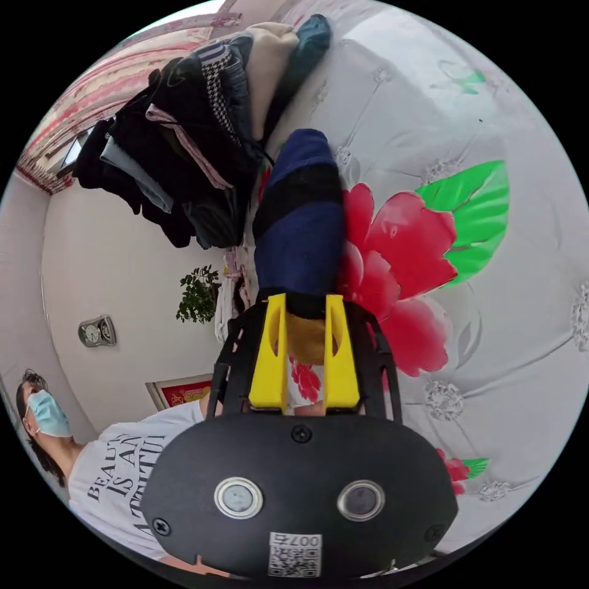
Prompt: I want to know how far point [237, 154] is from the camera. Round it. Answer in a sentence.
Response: The estimated depth of point [237, 154] from the camera is 44cm.

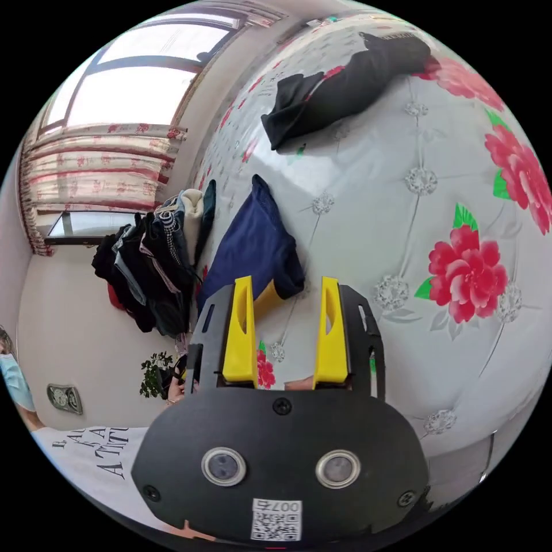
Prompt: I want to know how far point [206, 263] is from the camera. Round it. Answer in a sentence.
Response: The estimated depth of point [206, 263] from the camera is 73cm.

